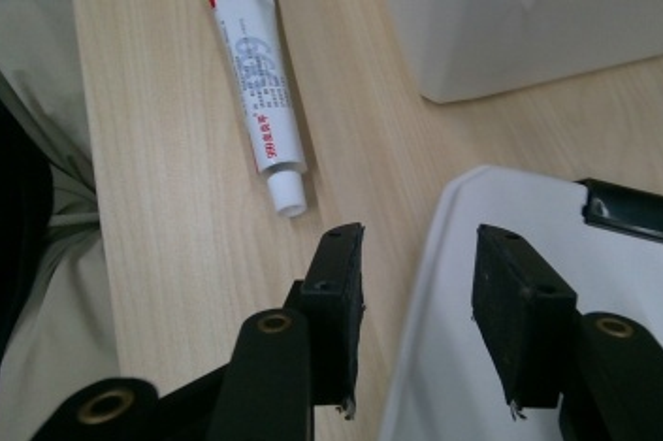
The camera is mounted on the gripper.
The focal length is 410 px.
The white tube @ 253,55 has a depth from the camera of 0.192 metres.
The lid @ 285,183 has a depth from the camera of 0.174 metres.
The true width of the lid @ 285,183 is 0.014 metres.
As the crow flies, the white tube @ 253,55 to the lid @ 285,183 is 0.067 metres.
